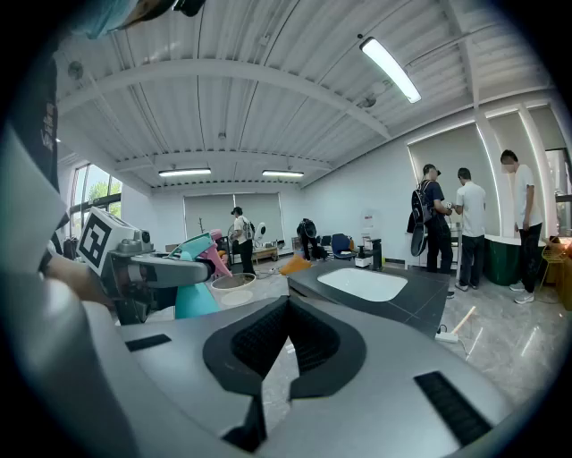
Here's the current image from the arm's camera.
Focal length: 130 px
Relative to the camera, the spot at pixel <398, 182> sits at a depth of 7.9 ft.
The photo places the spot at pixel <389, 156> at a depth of 8.1 ft.
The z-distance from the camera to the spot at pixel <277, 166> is 13.0 ft.
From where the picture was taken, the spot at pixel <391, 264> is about 8.5 ft away.
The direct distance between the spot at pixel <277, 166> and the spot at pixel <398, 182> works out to 10.8 ft.
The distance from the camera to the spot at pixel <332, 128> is 7.5 ft.
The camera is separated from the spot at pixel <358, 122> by 6.7 ft.
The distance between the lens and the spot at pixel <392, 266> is 8.1 ft.
